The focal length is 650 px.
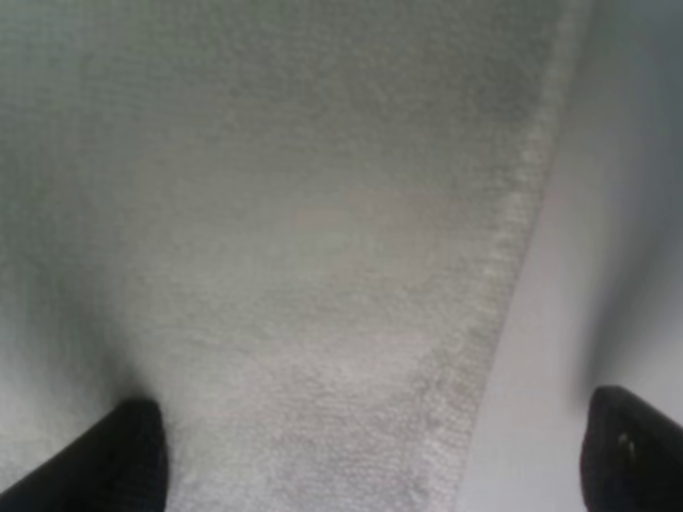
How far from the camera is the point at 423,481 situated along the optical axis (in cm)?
12.4

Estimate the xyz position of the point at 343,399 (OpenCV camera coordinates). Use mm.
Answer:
(-1, 25, 116)

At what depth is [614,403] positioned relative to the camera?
110 millimetres

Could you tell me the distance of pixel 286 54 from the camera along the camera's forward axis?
9.3 centimetres

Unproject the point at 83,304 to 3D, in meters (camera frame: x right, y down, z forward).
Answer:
(-0.043, 0.007, 0.106)

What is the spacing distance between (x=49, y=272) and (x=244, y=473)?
5.0cm

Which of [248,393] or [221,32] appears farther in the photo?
[248,393]

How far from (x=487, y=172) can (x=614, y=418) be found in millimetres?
46

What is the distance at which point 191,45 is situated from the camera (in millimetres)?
91

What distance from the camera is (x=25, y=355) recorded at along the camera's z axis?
10.9cm

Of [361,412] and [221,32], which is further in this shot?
[361,412]

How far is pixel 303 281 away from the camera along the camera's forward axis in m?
0.11

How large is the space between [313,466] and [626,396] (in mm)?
57

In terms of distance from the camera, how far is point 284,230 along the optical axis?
4.04 inches

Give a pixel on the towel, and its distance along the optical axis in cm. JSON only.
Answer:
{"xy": [278, 246], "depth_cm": 10.4}

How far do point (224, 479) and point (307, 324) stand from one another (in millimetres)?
36

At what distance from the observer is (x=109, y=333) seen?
0.354ft
